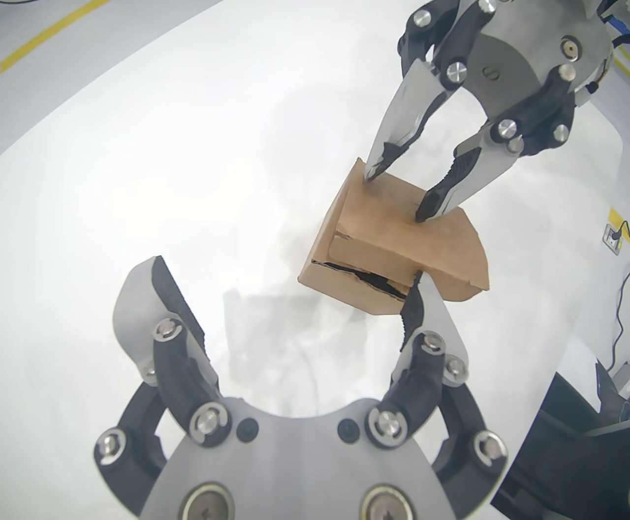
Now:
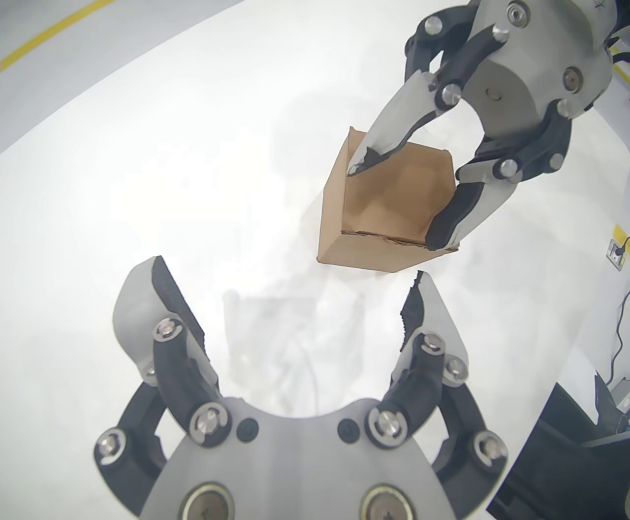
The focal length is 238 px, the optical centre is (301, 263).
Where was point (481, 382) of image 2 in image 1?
[480, 378]
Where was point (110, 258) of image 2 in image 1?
[107, 265]
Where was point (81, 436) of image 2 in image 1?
[85, 442]
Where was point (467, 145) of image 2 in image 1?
[461, 139]
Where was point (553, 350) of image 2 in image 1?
[552, 343]
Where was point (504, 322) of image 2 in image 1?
[502, 316]
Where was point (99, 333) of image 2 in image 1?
[98, 341]
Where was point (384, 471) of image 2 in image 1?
on the gripper
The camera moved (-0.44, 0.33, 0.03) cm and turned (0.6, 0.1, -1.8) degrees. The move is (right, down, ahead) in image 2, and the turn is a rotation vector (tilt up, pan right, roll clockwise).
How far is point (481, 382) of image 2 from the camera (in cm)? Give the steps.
Same point in image 1: (480, 378)
Lens distortion: too large to triangulate
Depth ≈ 21.9 cm
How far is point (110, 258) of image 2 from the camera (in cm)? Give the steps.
Same point in image 1: (107, 265)
Lens distortion: too large to triangulate
Depth ≈ 20.0 cm
